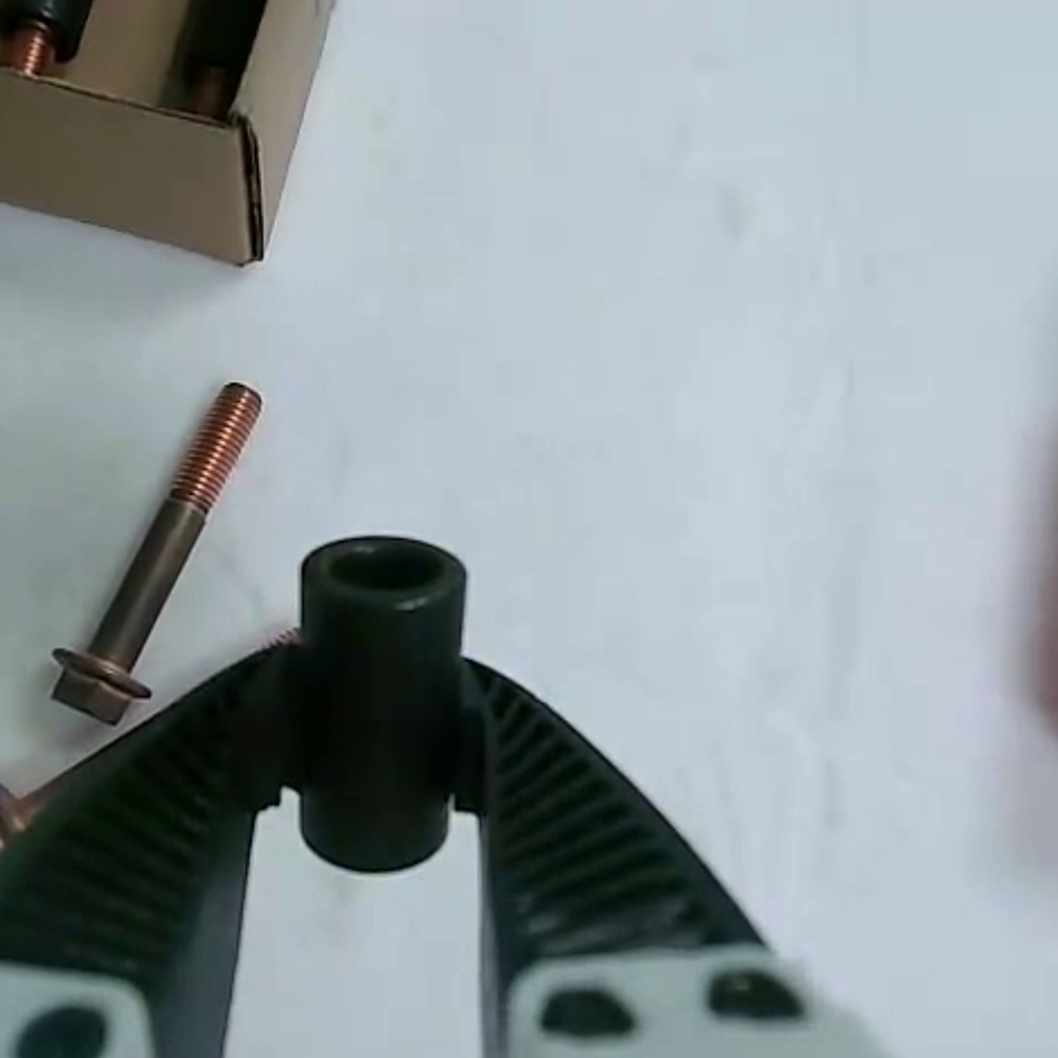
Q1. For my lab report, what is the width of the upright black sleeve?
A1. The width across the upright black sleeve works out to 2.1 cm.

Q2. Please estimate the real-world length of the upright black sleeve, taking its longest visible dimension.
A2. The estimated length of the upright black sleeve is 4.4 cm.

